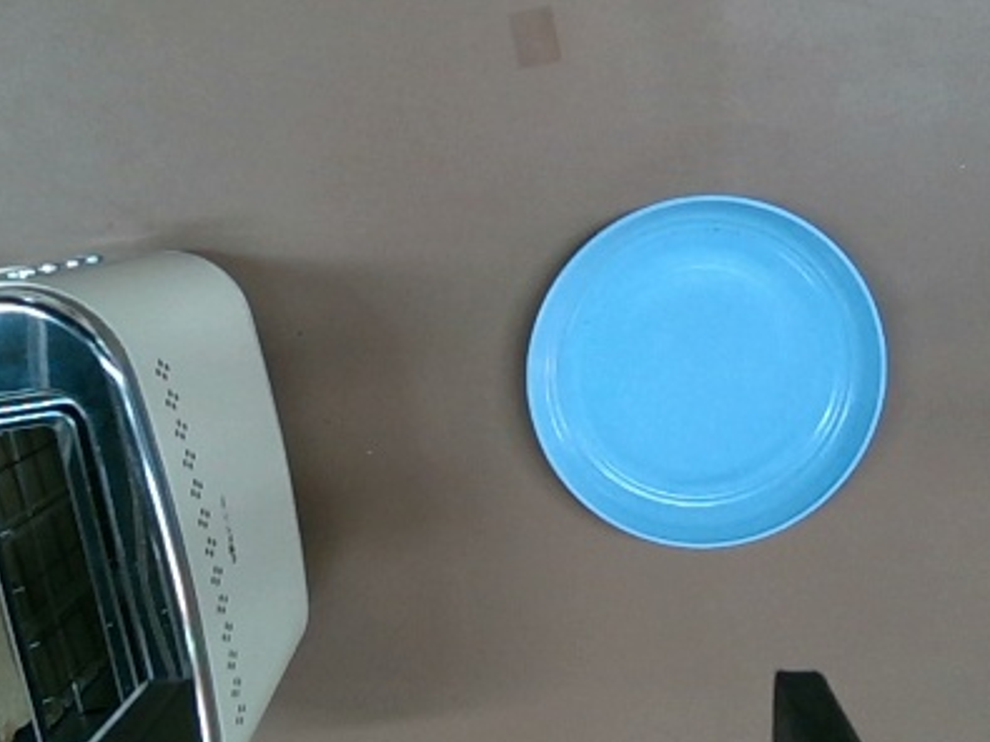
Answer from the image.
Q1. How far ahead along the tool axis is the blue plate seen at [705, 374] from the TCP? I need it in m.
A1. About 0.387 m

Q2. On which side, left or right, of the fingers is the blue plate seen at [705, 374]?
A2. Right

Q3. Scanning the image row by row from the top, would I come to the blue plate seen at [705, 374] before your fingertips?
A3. Yes

